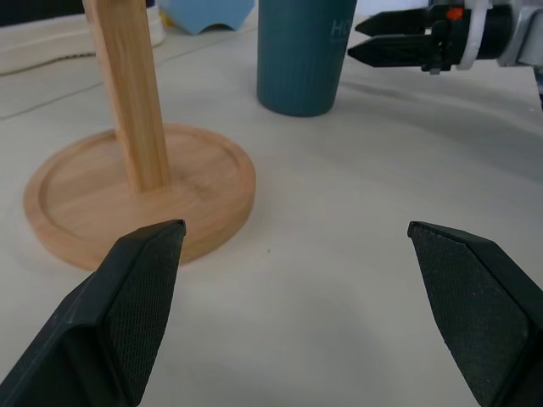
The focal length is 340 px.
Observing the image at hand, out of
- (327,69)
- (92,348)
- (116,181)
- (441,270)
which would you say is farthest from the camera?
(327,69)

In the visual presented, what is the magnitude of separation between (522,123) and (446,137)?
0.095m

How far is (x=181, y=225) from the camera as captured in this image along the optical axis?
0.335 feet

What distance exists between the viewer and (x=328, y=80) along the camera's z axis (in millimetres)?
281

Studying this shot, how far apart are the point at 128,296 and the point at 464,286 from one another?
0.071 metres

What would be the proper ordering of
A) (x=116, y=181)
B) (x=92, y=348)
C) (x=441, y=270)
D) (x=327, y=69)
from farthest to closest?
1. (x=327, y=69)
2. (x=116, y=181)
3. (x=441, y=270)
4. (x=92, y=348)

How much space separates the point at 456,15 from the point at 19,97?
0.378 meters

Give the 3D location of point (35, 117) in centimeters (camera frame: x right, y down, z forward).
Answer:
(-18.5, -6.8, 26.0)

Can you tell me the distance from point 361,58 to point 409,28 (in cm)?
6.2

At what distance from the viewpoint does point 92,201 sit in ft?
0.606

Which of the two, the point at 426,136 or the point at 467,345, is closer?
the point at 467,345

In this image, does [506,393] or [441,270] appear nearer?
[506,393]

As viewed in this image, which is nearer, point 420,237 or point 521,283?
point 521,283

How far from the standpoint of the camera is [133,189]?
0.628 ft

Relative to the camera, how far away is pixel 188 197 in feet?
0.631

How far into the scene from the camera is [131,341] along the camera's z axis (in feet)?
0.215

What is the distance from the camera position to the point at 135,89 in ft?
0.510

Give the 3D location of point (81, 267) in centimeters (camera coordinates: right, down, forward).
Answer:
(-9.3, 3.1, 16.3)

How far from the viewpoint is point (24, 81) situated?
301 mm

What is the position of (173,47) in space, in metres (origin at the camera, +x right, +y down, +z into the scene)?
(-0.118, -0.191, 0.403)

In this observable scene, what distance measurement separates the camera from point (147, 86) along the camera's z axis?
0.518 ft

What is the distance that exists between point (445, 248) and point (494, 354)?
26 millimetres

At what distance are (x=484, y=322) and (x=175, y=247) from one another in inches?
2.99
